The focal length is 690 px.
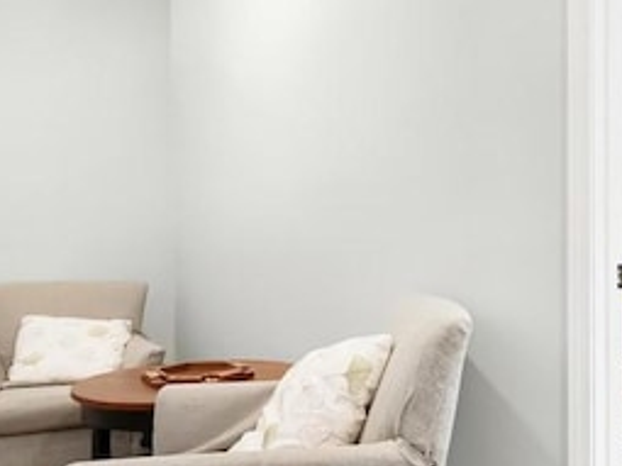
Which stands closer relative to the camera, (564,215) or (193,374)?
(564,215)

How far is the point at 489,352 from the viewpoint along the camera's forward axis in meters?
1.85

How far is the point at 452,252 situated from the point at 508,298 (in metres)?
0.27

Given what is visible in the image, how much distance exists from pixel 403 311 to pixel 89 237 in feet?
7.56

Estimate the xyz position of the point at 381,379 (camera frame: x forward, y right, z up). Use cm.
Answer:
(159, 17, -34)

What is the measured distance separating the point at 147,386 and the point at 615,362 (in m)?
1.51

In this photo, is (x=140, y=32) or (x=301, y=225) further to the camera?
(x=140, y=32)

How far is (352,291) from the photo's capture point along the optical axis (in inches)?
97.1

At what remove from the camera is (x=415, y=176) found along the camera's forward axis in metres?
2.15

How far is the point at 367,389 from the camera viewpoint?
1.58 m

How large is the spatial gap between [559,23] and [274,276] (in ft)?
5.54

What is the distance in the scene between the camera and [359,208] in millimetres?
2429

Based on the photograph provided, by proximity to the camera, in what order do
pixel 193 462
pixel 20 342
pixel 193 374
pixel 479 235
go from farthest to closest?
pixel 20 342
pixel 193 374
pixel 479 235
pixel 193 462

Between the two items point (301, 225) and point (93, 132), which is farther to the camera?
point (93, 132)

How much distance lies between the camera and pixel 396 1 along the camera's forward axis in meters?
2.25

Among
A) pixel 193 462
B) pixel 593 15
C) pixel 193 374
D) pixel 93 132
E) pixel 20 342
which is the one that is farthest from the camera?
pixel 93 132

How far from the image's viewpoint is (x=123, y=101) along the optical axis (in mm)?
3894

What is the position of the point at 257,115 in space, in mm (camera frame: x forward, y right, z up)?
(3116, -217, 513)

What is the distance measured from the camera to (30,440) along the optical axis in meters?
2.80

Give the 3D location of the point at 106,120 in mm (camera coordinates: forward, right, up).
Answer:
(3844, -1051, 588)

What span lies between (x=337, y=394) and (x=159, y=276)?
2.51 m

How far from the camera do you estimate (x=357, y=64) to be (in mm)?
2442

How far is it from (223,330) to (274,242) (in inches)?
26.7
